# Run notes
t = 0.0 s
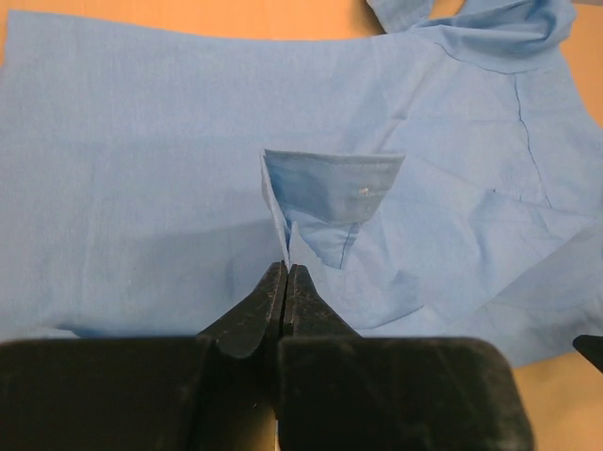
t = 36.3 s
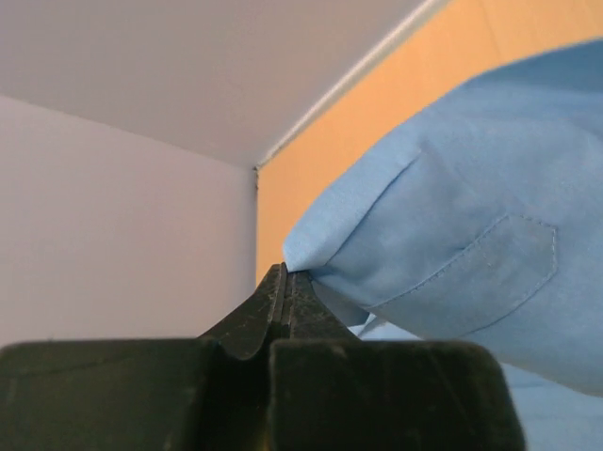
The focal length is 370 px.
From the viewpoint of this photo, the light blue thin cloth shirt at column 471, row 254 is 21.6 cm away.
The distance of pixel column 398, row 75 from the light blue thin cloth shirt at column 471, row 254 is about 36.3 cm.
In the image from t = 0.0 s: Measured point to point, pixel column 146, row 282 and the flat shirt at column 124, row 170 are 9.3 cm apart.
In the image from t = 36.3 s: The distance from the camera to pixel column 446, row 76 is 42.7 cm.
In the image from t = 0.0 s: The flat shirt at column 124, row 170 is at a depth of 29.6 cm.
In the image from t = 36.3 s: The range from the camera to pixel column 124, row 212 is 65.8 cm.
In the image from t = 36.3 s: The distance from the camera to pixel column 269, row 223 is 71.0 cm.
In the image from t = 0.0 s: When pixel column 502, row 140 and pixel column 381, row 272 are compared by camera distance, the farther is pixel column 502, row 140.
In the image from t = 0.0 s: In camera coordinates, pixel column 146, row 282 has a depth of 28.4 cm.
